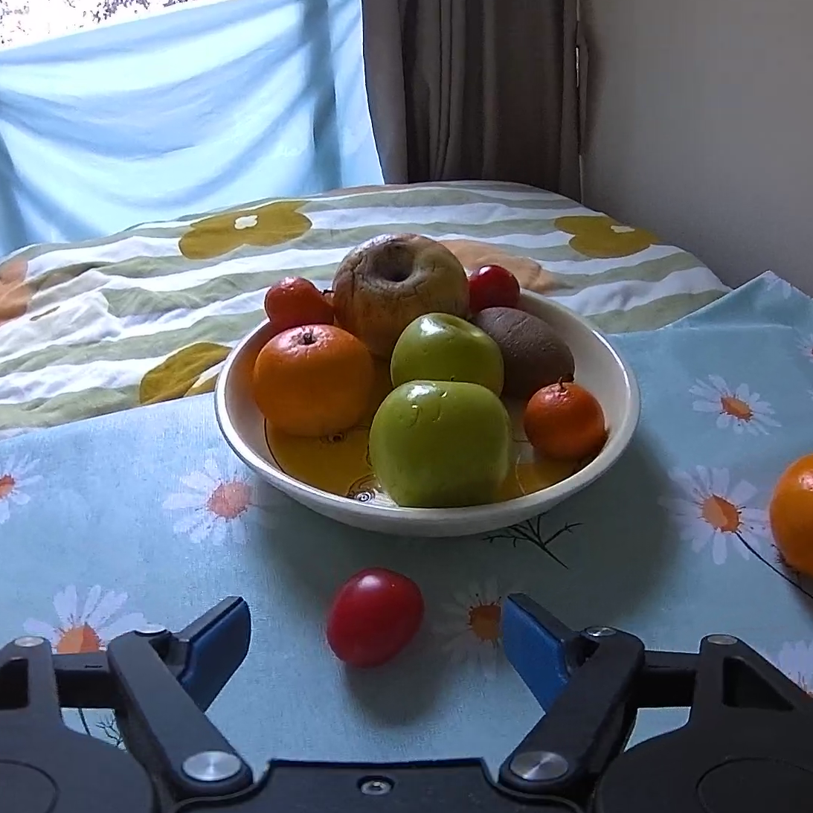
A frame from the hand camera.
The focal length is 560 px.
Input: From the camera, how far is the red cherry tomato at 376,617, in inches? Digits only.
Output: 6.9
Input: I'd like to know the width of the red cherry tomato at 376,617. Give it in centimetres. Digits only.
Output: 3.5
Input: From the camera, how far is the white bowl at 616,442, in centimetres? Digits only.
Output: 20.7
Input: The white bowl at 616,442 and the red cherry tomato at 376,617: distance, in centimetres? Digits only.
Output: 11.7
